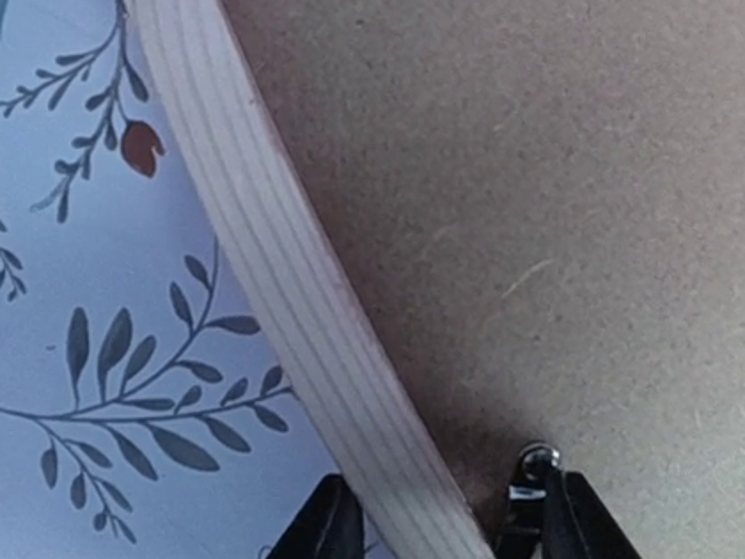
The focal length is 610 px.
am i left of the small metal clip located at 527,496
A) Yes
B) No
A
